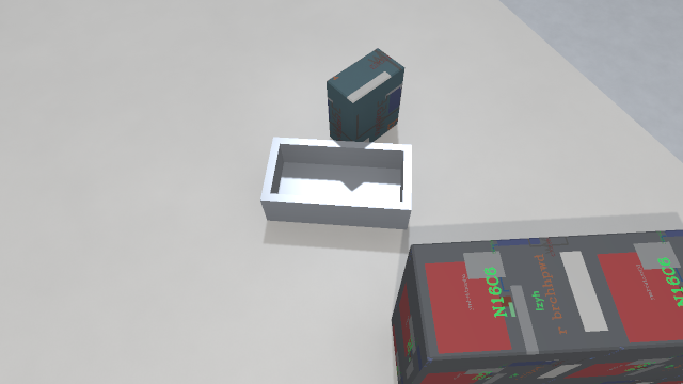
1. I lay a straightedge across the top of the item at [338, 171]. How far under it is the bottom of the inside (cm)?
1.9
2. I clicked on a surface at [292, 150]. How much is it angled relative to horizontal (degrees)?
90
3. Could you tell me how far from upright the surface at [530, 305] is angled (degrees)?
90
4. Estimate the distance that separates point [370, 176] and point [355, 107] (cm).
4.8
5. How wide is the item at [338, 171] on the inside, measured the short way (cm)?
3.5
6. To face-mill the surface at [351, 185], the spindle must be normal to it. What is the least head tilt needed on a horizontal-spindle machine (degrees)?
90
